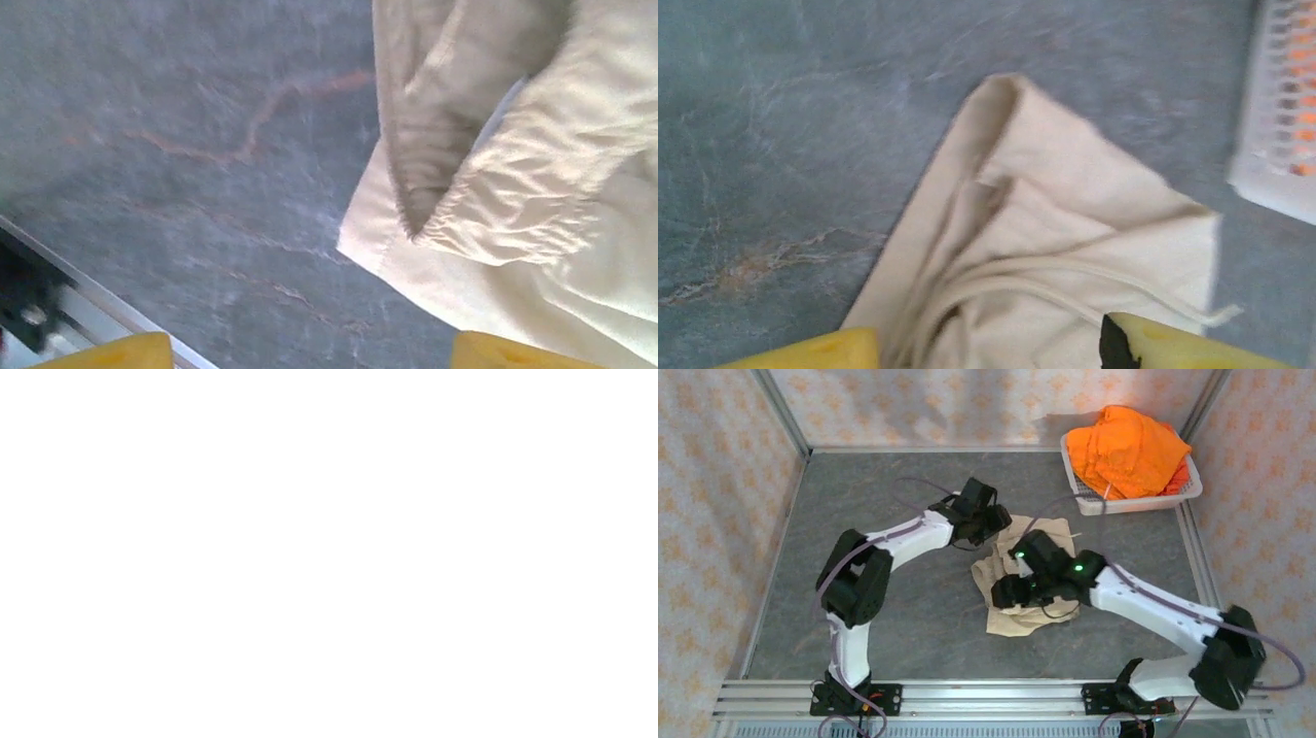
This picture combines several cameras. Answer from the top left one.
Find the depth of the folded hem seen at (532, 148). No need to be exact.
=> That's 12 centimetres.
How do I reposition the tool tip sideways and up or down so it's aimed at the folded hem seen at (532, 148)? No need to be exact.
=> 6 centimetres right and 2 centimetres up.
